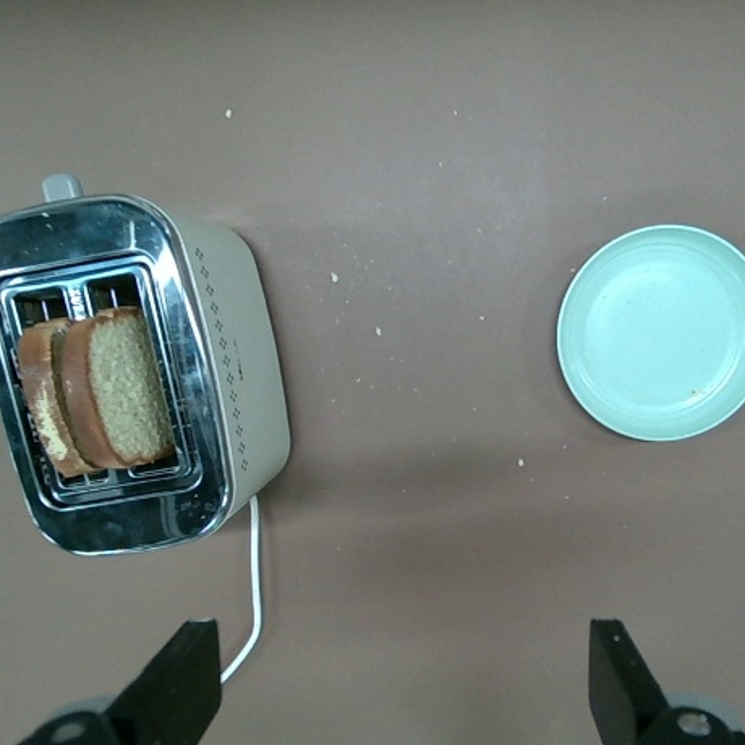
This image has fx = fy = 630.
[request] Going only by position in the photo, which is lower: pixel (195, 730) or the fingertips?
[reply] Pixel (195, 730).
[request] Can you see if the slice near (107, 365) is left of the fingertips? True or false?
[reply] True.
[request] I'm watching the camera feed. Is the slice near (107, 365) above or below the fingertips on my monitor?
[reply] Above.
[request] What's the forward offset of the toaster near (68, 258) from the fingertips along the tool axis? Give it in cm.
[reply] 26.7 centimetres.
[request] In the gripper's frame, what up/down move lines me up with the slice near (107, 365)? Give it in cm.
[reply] 6.1 centimetres up.
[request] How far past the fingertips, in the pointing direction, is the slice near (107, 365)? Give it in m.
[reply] 0.244 metres.
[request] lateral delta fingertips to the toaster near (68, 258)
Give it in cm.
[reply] 24.4 centimetres left.
